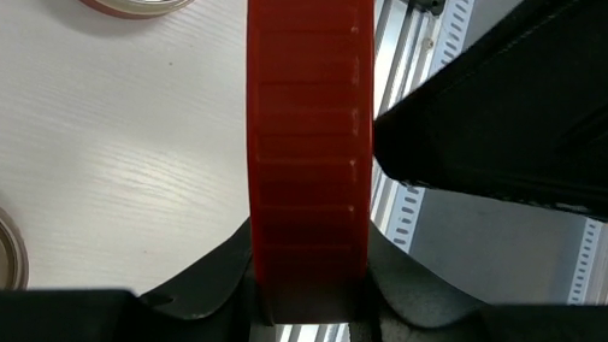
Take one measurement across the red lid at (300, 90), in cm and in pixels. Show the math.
Physical span ≈ 2.0 cm
Edge pixels: (247, 90), (371, 92)
Apparent span = √((371 - 247)² + (92 - 90)²) = 124 px
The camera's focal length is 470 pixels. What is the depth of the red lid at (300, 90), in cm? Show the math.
Depth = focal length × physical span / apparent span = 470 × 2.0 / 124 = 7.6 cm
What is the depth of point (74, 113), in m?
0.32
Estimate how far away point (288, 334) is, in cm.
43.1
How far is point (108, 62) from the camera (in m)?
0.33
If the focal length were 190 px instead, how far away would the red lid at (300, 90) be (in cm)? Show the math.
Depth = focal length × physical span / apparent span = 190 × 2.0 / 124 = 3.1 cm
